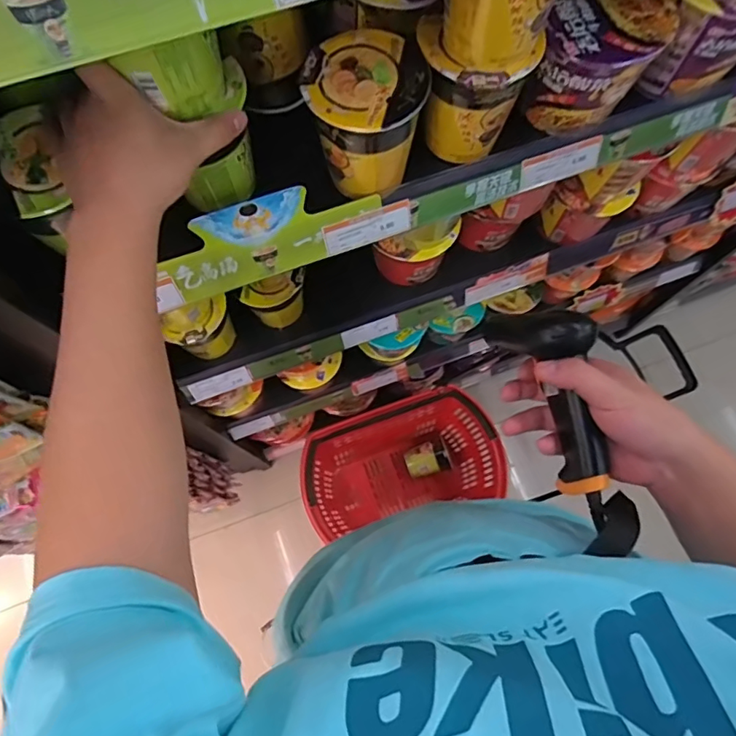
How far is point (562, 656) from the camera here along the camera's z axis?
26.1cm

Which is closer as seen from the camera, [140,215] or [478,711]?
[478,711]

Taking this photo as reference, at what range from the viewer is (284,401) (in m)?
1.07

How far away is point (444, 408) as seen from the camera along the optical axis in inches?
51.00

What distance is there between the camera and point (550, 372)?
0.39 metres

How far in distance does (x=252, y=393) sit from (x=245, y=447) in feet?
1.21

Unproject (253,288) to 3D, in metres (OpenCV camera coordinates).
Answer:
(-0.158, -0.109, 0.704)

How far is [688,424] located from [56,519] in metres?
0.42

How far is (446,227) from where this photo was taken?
0.70 m

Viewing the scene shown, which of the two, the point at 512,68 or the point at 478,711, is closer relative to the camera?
the point at 478,711

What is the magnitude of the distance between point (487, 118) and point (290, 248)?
223mm

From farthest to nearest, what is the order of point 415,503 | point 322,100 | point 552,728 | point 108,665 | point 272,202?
point 415,503 → point 272,202 → point 322,100 → point 108,665 → point 552,728

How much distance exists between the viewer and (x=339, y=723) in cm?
22.2

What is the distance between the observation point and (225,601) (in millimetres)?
1279

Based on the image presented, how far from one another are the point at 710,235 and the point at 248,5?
1.10 metres

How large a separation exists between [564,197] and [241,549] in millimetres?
1133

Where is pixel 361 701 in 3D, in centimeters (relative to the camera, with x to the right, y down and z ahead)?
(-0.3, 15.0, 23.1)

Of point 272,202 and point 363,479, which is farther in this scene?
point 363,479

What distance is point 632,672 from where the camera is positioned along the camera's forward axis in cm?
23.8

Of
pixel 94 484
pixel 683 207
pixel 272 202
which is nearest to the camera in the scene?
pixel 94 484

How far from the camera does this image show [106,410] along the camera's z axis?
316mm

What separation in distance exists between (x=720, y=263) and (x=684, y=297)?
1.039 ft

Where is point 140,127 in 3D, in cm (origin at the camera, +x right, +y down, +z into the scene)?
(-15.7, -16.6, 35.3)
